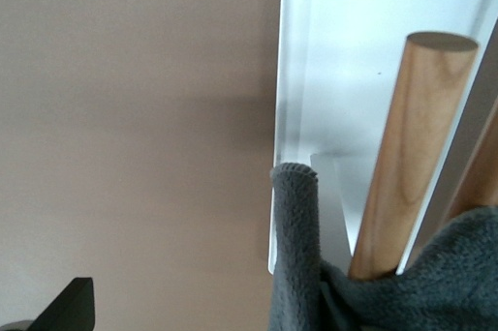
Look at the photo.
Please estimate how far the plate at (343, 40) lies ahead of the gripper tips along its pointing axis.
5.4 cm.
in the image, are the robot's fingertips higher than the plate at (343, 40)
No.
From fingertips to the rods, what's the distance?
11.0 cm.
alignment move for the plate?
Right 7.3 cm, up 12.4 cm.
